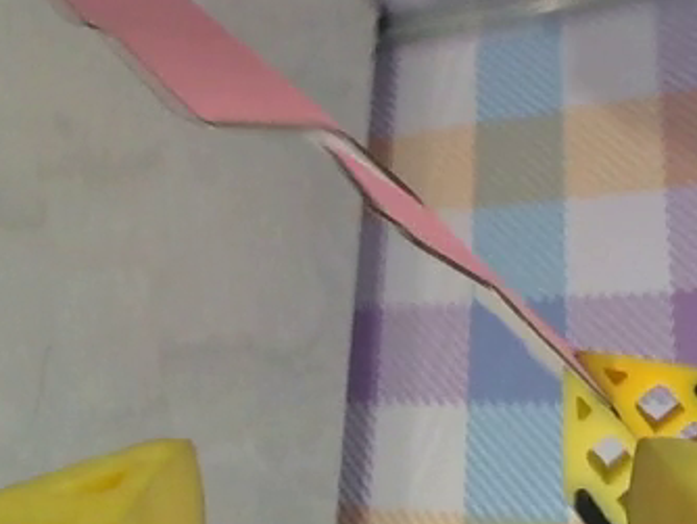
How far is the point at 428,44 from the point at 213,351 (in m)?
0.432

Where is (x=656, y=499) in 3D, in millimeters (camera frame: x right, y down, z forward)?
(31, 24, 84)

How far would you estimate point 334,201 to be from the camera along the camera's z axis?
696mm

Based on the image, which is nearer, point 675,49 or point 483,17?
point 675,49

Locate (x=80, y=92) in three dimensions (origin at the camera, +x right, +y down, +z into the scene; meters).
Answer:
(-0.153, -0.097, 0.471)

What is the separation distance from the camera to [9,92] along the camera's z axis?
1.414ft

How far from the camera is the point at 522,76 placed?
76.9cm

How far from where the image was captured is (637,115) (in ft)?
2.297

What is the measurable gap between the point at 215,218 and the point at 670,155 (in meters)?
0.385

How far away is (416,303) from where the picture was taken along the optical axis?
0.770 meters

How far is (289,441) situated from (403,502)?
0.158 m

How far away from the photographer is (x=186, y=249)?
0.540 metres

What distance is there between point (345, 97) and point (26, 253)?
358 millimetres

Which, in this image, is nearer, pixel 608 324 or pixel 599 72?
pixel 608 324

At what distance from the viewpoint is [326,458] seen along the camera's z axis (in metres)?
0.662

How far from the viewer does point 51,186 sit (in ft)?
1.483

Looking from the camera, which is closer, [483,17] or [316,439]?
[316,439]
